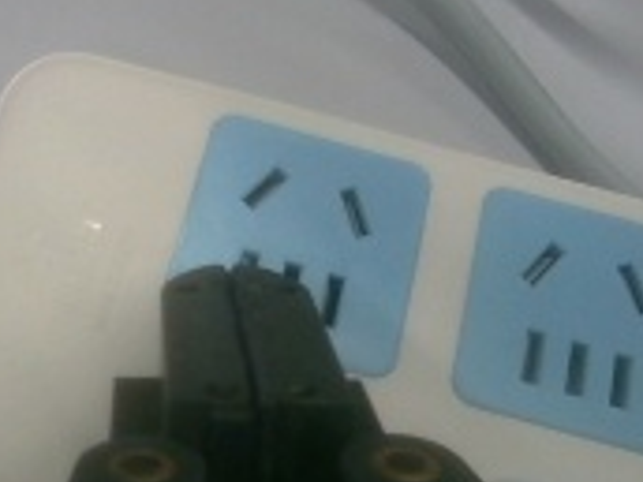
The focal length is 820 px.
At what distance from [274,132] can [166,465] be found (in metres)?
0.069

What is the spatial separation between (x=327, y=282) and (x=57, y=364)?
0.040 meters

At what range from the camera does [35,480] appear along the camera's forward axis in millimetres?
102

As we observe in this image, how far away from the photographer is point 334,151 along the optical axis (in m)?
0.128

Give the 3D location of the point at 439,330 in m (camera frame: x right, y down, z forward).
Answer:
(0.016, 0.013, 0.122)

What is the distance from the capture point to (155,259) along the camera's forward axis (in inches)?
4.57

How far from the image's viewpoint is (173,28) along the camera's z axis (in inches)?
6.49

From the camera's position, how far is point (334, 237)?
123 millimetres

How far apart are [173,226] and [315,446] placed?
51 mm

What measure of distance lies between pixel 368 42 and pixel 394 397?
0.276 feet

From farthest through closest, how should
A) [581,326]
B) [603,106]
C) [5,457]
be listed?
[603,106]
[581,326]
[5,457]

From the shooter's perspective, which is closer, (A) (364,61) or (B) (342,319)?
(B) (342,319)

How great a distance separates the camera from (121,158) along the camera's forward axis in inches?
4.74

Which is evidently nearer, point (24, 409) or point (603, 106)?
point (24, 409)

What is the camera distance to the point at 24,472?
0.102 metres

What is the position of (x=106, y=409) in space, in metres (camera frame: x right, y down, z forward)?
(-0.029, 0.023, 0.107)

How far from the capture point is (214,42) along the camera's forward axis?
0.544ft

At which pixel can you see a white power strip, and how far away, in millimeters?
[76,297], 112 millimeters
